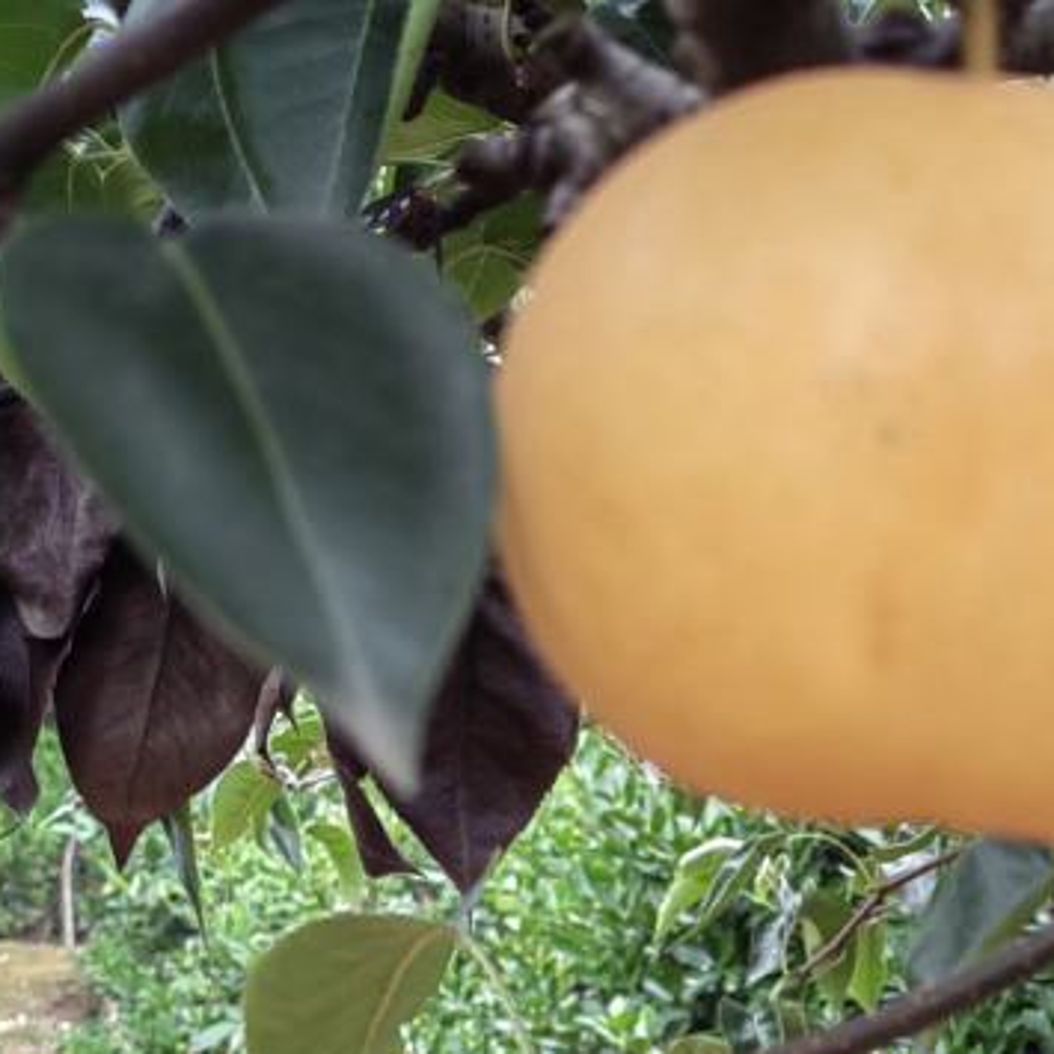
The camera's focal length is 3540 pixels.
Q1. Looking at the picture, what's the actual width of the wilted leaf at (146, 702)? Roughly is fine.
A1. 4 cm

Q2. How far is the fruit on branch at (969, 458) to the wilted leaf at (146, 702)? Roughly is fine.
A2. 38 cm

